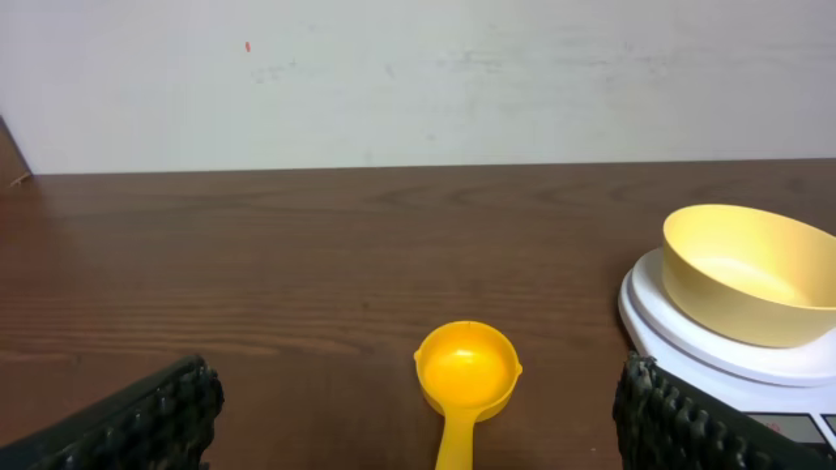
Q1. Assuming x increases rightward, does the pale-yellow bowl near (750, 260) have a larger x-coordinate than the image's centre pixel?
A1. Yes.

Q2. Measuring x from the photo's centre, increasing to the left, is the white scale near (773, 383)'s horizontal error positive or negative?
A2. Negative.

